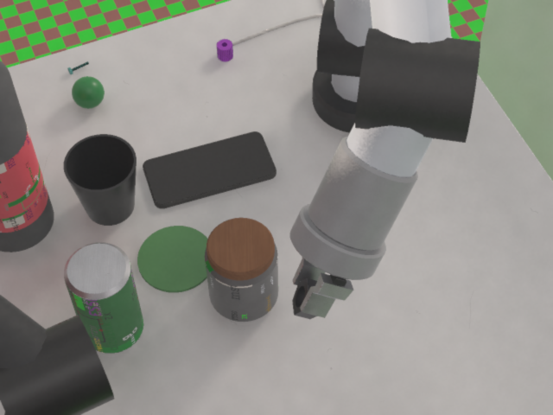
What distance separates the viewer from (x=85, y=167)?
4.043 feet

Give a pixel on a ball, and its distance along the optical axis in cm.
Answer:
(87, 92), 131.1 cm

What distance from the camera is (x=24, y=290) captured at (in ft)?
3.917

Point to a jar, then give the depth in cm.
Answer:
[242, 269], 108.9 cm

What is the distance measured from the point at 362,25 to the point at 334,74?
4.29 inches

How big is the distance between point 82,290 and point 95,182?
0.234 m

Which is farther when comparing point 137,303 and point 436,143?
point 436,143

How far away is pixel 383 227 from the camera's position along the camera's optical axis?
0.934 meters

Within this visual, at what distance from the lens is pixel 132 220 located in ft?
4.087

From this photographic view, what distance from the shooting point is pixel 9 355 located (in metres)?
0.708

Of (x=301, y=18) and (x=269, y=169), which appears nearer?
(x=269, y=169)

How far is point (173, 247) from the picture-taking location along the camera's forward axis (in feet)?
3.998

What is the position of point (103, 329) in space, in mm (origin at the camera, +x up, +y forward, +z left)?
(-124, 1100, 176)

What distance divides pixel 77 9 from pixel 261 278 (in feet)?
5.426

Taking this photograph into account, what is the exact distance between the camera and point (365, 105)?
0.876m

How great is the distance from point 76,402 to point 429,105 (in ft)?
1.188

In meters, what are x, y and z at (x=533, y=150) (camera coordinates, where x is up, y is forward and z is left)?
(0.091, 1.710, -0.406)

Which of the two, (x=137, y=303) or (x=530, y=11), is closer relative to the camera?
(x=137, y=303)

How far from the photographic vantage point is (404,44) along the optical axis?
87.5 cm
